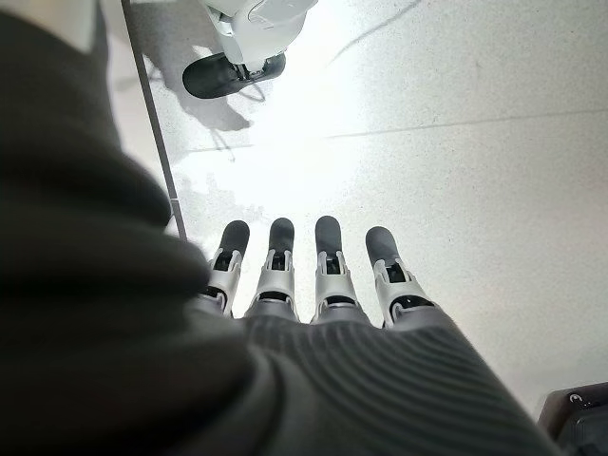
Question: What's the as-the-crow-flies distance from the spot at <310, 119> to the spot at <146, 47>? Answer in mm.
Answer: 309 millimeters

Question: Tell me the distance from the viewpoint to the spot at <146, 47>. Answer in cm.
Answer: 48.3 centimeters

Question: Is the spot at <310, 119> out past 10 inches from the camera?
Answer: Yes

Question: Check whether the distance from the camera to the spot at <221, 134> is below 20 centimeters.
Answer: No

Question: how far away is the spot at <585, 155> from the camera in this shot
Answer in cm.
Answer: 56.8 centimeters

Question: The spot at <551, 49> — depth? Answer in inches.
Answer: 19.8 inches

